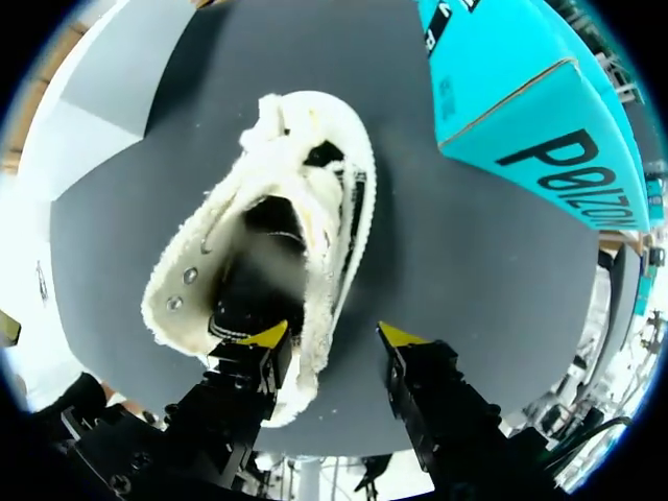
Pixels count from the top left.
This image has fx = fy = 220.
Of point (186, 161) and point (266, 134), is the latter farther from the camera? no
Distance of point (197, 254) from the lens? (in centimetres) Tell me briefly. The camera's distance to point (197, 254) comes out to 9 cm.
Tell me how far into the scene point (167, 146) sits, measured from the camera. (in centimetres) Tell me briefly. The camera's distance to point (167, 146) comes out to 17 cm.
